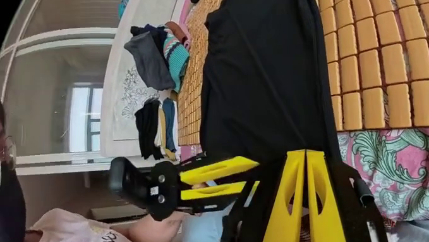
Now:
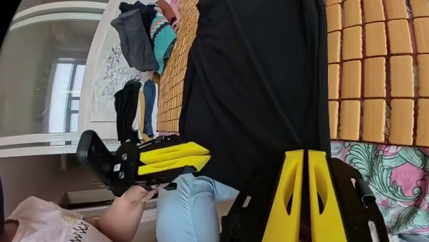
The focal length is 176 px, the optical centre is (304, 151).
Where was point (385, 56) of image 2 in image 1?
[377, 48]
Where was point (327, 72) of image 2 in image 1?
[327, 71]
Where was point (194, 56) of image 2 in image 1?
[208, 72]
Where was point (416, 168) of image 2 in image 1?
[419, 149]
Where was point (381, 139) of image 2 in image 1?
[382, 125]
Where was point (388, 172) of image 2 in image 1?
[392, 156]
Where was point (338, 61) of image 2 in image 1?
[336, 59]
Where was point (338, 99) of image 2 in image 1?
[340, 94]
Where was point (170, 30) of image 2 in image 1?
[183, 49]
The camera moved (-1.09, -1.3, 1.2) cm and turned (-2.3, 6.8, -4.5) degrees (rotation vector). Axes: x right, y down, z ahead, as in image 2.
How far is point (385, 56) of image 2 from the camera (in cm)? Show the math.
Same point in image 1: (377, 48)
Lens distortion: too large to triangulate
Depth by eye ≈ 12.3 cm
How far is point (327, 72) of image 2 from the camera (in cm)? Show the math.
Same point in image 1: (327, 71)
Lens distortion: too large to triangulate
Depth by eye ≈ 15.0 cm
